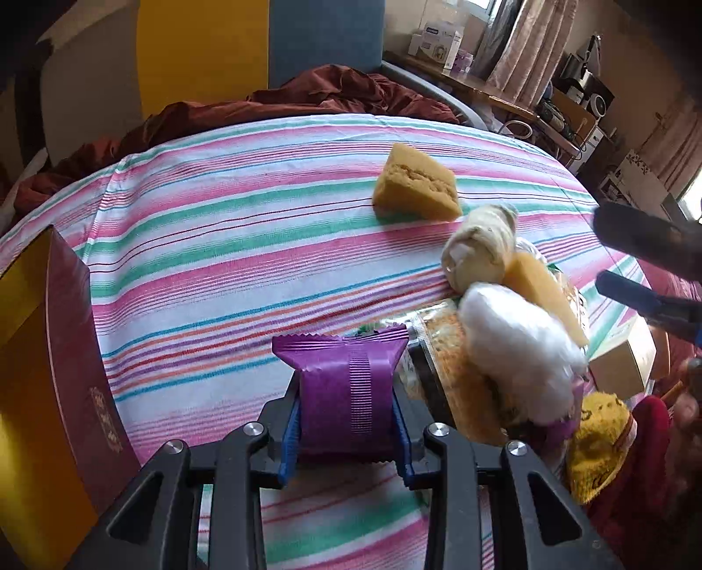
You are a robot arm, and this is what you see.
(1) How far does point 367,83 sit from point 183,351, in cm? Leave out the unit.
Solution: 58.0
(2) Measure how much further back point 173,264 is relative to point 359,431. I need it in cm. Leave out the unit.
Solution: 5.9
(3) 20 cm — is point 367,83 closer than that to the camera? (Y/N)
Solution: N.
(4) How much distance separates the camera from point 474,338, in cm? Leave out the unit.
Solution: 10.8
